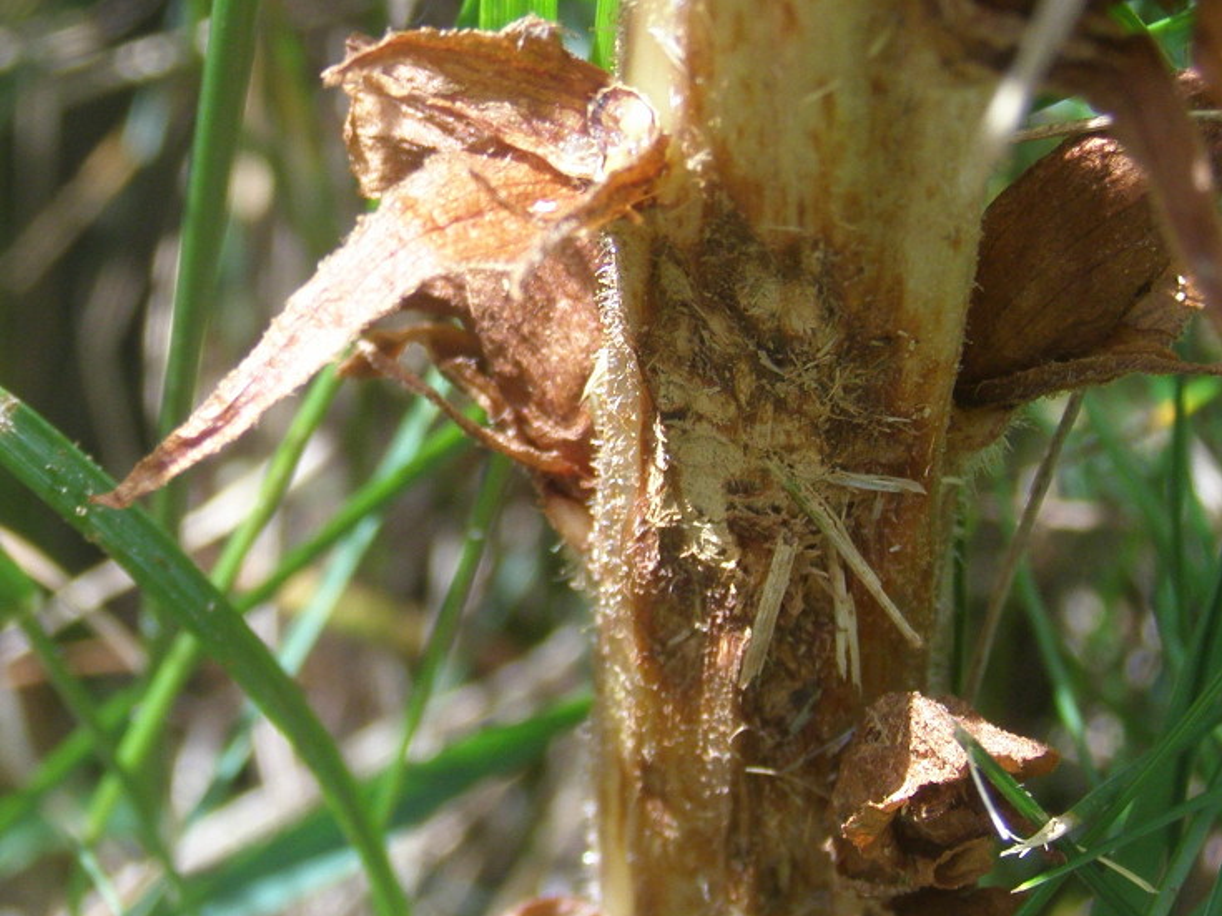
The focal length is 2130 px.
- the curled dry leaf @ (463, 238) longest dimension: 2 centimetres
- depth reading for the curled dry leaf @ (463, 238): 7 centimetres
